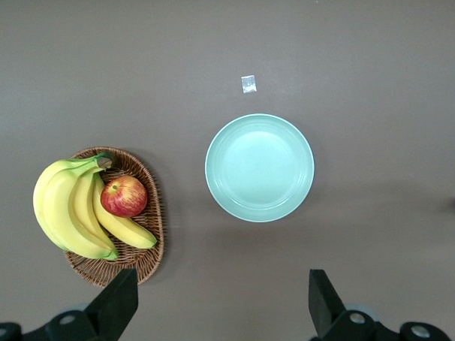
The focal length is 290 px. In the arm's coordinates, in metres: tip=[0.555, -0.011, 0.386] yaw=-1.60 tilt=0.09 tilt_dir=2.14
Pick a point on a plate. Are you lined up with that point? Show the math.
Plate: pixel (259, 160)
Going straight down, the gripper lands at: (252, 170)
Offset right in the image ≈ 0.013 m
Offset up in the image ≈ 0.017 m
Image right, in the arm's axes = (cos(yaw), sin(yaw)) = (cos(-1.60), sin(-1.60)) = (-0.029, -1.000)
Image up, in the arm's axes = (-sin(yaw), cos(yaw)) = (1.000, -0.029)
Move = offset right × image right + offset up × image up = 0.013 × (-0.029, -1.000) + 0.017 × (1.000, -0.029) = (0.017, -0.013) m
New position = tip + move = (0.555, -0.011) + (0.017, -0.013) = (0.572, -0.024) m
Length of the move = √(0.017² + (-0.013)²) = 0.021 m
Lined up (within 0.02 m)? 0.021 ≥ 0.02, so no
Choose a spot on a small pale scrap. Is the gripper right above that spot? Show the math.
Small pale scrap: pixel (249, 86)
Going straight down, the gripper lands at: (252, 170)
Offset right in the image ≈ -0.002 m
Offset up in the image ≈ 0.153 m
Image right, in the arm's axes = (cos(yaw), sin(yaw)) = (cos(-1.60), sin(-1.60)) = (-0.029, -1.000)
Image up, in the arm's axes = (-sin(yaw), cos(yaw)) = (1.000, -0.029)
Move = offset right × image right + offset up × image up = -0.002 × (-0.029, -1.000) + 0.153 × (1.000, -0.029) = (0.153, -0.002) m
New position = tip + move = (0.555, -0.011) + (0.153, -0.002) = (0.708, -0.013) m
Length of the move = √(0.153² + (-0.002)²) = 0.153 m
Lined up (within 0.02 m)? 0.153 ≥ 0.02, so no
